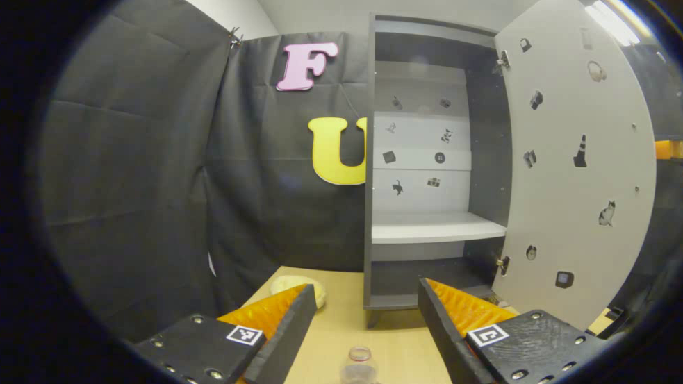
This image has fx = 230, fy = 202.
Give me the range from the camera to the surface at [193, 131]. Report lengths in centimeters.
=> 82.0 centimeters
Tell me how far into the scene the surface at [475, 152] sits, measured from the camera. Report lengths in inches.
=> 25.9 inches
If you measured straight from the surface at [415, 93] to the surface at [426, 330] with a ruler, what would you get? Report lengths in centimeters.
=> 90.8 centimeters
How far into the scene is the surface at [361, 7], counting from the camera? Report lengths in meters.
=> 1.658 meters
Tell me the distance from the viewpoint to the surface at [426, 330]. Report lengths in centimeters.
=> 50.6 centimeters
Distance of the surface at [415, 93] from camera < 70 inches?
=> Yes
